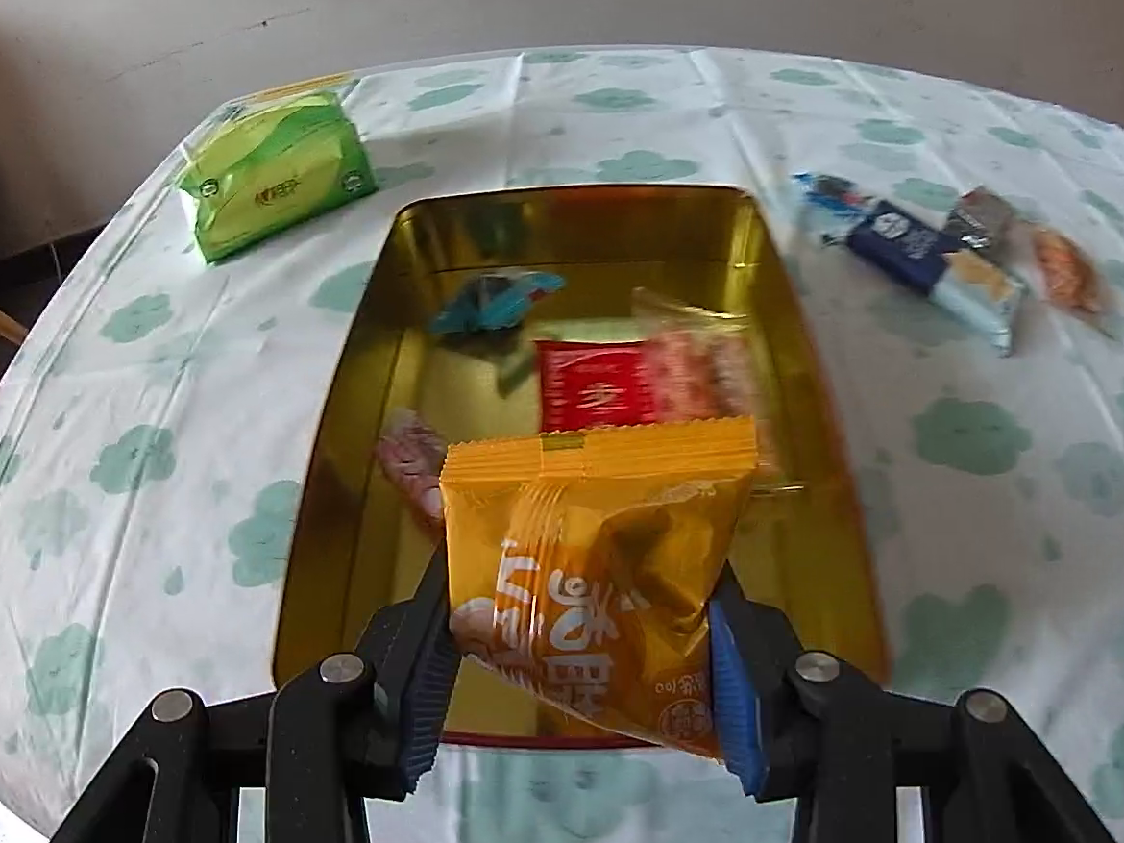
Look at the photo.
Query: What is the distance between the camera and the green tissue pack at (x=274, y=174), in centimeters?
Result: 33.2 centimeters or so.
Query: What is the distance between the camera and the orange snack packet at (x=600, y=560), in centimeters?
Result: 9.1 centimeters or so.
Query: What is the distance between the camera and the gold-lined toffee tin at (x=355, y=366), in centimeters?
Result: 22.3 centimeters or so.
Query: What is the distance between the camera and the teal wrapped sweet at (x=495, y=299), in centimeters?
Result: 26.2 centimeters or so.
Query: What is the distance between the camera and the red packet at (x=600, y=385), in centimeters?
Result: 24.5 centimeters or so.
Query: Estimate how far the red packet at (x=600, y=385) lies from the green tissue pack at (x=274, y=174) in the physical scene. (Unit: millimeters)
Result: Somewhere around 270 millimeters.
